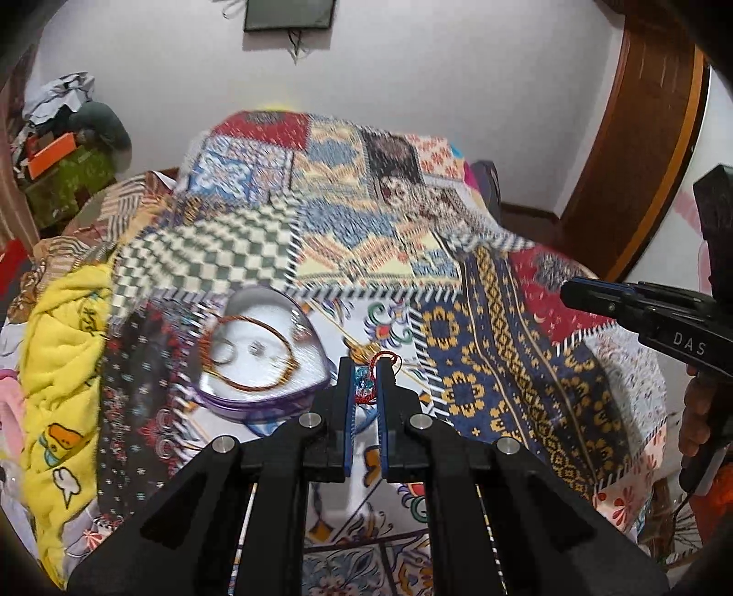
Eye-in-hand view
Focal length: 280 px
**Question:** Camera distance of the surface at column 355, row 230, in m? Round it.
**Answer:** 0.30 m

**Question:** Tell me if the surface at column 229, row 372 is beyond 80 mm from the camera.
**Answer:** yes

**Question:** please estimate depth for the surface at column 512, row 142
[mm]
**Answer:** 1421 mm

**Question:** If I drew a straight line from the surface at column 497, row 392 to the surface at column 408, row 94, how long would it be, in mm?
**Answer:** 1463 mm

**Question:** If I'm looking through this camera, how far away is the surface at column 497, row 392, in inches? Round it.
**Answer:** 9 in

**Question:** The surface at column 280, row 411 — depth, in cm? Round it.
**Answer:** 17 cm

